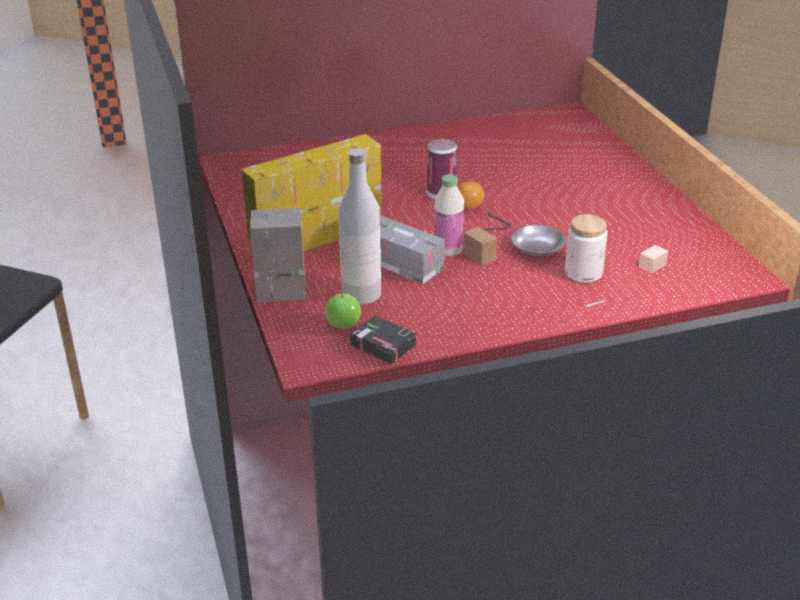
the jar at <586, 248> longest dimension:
0.4 ft
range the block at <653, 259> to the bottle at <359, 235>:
1.9 ft
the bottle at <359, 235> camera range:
6.6 ft
